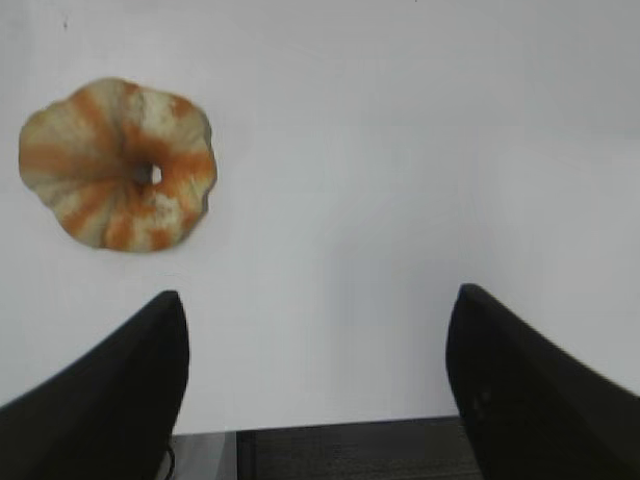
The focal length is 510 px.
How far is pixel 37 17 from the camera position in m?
0.32

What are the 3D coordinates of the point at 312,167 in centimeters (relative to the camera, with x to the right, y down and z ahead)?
(-0.5, -4.9, 34.3)

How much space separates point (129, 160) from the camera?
0.31 metres

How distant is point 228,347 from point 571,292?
0.803 ft

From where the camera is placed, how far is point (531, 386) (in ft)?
0.28

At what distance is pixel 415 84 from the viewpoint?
340 mm

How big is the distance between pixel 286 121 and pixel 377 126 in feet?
0.20

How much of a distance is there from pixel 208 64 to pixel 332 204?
0.12 metres

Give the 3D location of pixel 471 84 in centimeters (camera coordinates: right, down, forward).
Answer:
(10.3, -10.5, 34.3)

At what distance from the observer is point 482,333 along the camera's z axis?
10.2 centimetres

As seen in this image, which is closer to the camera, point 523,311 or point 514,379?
point 514,379

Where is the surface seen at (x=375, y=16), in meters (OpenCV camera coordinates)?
(0.036, -0.147, 0.333)

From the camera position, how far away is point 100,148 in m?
0.29

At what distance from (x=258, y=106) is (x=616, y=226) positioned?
10.38 inches

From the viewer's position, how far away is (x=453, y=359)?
4.70 inches

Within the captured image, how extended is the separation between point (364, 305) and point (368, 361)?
0.132 feet

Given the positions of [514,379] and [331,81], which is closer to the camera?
[514,379]

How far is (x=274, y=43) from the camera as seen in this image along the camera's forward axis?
1.086ft

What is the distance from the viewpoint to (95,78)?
1.071 ft

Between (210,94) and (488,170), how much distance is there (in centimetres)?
19.4
